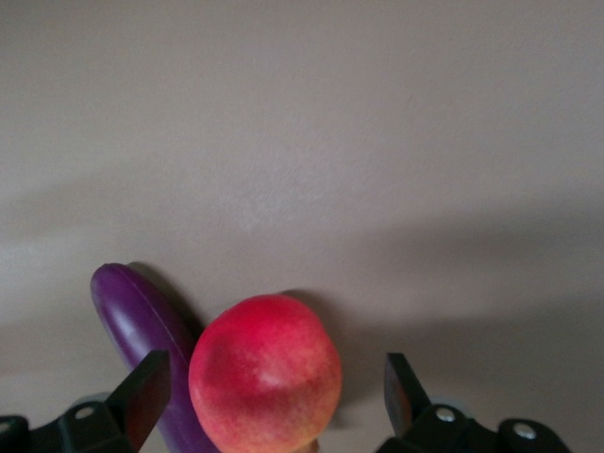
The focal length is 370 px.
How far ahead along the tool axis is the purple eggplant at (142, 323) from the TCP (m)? ~0.052 m
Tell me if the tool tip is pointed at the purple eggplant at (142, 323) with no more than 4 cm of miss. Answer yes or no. no
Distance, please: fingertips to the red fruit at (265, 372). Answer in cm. ~0.8 cm
